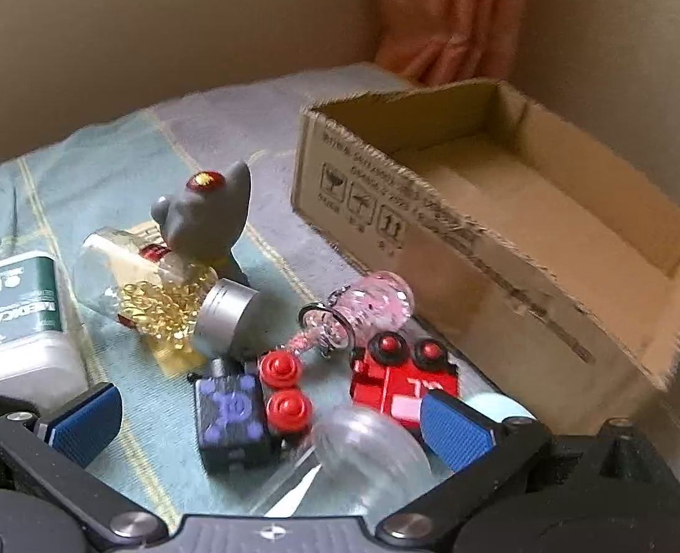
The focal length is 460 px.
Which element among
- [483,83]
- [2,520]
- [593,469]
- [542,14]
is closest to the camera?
[2,520]

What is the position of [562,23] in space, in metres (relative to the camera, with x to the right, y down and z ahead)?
(0.471, -0.503, 0.764)

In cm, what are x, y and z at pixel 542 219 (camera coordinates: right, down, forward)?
(17.3, -4.8, 36.5)

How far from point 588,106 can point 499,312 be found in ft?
2.67

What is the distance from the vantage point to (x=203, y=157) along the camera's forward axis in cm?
35.4

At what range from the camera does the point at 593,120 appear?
814 millimetres

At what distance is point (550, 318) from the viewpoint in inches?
7.94

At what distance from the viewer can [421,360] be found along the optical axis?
0.22 m

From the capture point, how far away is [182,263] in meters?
0.22

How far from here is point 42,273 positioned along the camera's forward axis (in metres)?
0.20

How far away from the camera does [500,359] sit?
234mm

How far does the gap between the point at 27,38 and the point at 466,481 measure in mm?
625

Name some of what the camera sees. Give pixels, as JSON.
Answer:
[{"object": "clear jar", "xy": [363, 452]}]

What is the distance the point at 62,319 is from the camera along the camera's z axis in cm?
18.4

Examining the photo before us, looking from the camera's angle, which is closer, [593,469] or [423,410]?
[593,469]

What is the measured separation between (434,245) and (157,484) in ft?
0.58

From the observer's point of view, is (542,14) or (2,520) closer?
(2,520)

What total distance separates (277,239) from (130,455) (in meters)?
0.17
